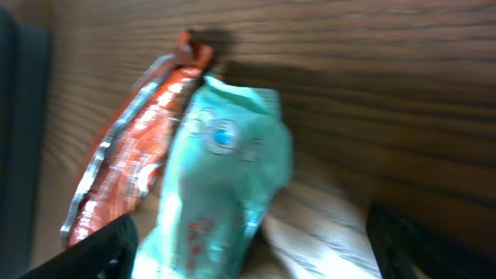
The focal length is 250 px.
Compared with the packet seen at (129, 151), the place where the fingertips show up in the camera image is lower.
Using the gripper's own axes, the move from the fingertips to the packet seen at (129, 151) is 6.5 centimeters left, 0.6 centimeters up and 5.2 centimeters forward.
